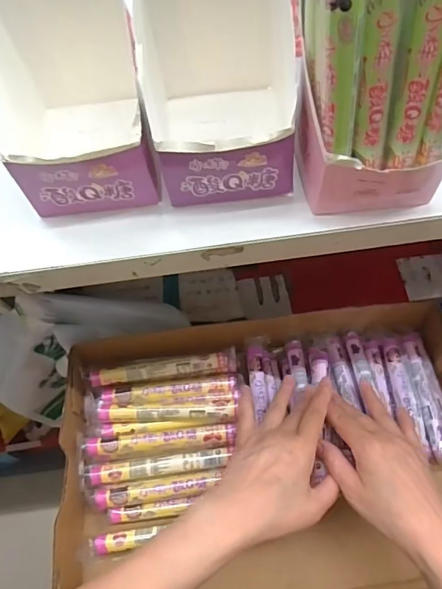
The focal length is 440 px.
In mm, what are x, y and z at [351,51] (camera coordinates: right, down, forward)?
(60, -109, 208)

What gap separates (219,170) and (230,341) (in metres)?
0.258

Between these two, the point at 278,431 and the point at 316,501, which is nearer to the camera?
the point at 316,501

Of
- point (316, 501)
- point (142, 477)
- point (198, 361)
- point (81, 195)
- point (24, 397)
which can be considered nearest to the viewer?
point (81, 195)

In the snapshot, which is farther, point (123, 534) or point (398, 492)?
point (123, 534)

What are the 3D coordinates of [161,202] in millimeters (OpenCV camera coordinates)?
(-39, -60, 309)

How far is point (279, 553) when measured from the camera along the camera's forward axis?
1.329 ft

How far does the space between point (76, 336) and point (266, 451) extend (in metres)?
0.272

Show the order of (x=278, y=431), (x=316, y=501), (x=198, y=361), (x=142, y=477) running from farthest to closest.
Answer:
(x=198, y=361)
(x=142, y=477)
(x=278, y=431)
(x=316, y=501)

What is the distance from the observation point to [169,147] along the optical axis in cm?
26.2

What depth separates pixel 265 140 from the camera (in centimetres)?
25.5

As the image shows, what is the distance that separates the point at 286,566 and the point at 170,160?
14.73 inches

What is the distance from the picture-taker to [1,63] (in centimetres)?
31.8

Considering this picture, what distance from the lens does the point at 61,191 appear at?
289 mm

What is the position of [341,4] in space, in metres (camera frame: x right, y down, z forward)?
(0.051, -0.120, 0.193)

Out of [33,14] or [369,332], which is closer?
[33,14]

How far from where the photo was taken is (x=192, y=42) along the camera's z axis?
31.8 cm

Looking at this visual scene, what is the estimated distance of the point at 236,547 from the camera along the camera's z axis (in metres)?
0.303

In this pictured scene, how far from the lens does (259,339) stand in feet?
1.587

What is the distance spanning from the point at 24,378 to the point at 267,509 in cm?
35.2

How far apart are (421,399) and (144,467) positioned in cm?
30.0

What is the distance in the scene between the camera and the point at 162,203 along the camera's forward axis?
0.309m
